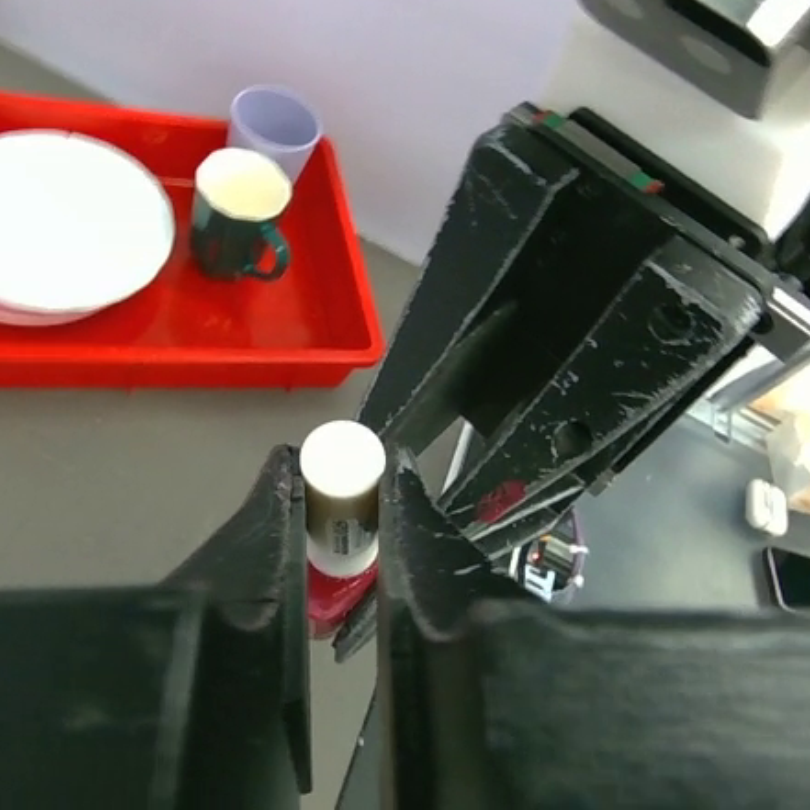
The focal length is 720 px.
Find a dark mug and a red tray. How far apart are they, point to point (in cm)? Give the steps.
Dark mug: pixel (243, 186), depth: about 64.8 cm
Red tray: pixel (193, 331), depth: about 68.3 cm
Offset across the image: about 13.9 cm
Depth offset = 68.3 - 64.8 = 3.5 cm
Total distance = sqrt(offset across the image^2 + depth offset^2) = sqrt(13.9^2 + 3.5^2) = 14.3 cm
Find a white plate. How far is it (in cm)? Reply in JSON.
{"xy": [46, 221], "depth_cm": 65.4}
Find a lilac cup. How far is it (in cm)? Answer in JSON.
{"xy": [274, 122], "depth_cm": 71.6}
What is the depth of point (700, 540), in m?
0.746
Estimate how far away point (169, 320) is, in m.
0.682
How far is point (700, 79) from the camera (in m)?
0.127
